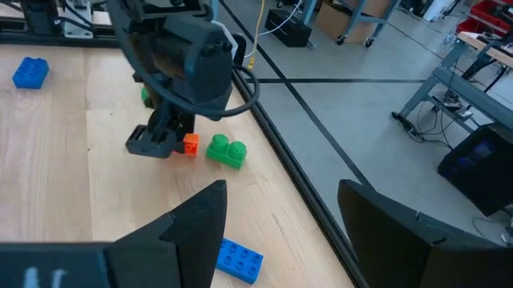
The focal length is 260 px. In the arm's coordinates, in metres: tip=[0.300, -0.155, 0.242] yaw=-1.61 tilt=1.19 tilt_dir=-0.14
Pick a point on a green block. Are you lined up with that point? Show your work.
Green block: at (228, 153)
Where the gripper would land if it went straight down: below the image
Error right in the image ≈ -0.002 m
Error up in the image ≈ 0.237 m
Image right, in the arm's axes = (cos(yaw), sin(yaw)) = (cos(-1.61), sin(-1.61)) = (-0.039, -0.999)
Image up, in the arm's axes = (-sin(yaw), cos(yaw)) = (0.999, -0.039)
Move = error right · image right + error up · image up = -0.002 · (-0.039, -0.999) + 0.237 · (0.999, -0.039) = (0.237, -0.007) m
New position = tip + move = (0.300, -0.155) + (0.237, -0.007) = (0.537, -0.162) m
Length of the move = √(0.237² + (-0.007)²) = 0.237 m
Lined up (within 0.02 m)? 0.237 ≥ 0.02, so no
